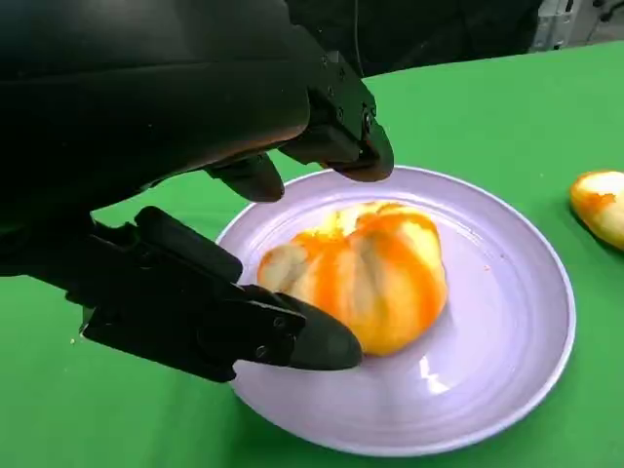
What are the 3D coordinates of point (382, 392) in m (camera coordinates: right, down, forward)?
(0.031, 0.075, 0.183)

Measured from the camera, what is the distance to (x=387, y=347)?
184mm

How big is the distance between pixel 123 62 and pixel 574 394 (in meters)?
0.215

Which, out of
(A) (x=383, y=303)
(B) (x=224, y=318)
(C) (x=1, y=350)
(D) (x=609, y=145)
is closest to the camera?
(B) (x=224, y=318)

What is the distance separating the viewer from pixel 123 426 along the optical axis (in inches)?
7.30

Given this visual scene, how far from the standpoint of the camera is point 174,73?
0.205 ft

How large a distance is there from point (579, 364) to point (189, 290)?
0.628ft

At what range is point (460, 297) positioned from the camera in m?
0.220

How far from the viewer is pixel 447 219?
0.873ft

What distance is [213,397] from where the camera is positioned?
0.633 ft

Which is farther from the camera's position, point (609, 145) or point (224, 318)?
point (609, 145)

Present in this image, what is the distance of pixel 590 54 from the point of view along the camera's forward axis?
1.523 feet

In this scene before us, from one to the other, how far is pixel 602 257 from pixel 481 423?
0.146 meters

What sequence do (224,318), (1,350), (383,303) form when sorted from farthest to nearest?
(1,350), (383,303), (224,318)

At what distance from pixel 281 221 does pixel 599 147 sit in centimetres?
27.3

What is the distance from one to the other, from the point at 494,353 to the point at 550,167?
19.0cm

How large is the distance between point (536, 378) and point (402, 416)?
0.203 feet

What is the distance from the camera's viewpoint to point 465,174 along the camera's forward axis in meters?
0.312

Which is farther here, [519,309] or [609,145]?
[609,145]

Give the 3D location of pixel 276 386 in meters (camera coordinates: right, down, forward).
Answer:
(-0.019, 0.072, 0.183)

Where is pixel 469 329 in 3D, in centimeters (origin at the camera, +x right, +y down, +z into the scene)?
(8.1, 5.0, 20.4)

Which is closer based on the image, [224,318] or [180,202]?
[224,318]

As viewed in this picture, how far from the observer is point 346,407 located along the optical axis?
179mm
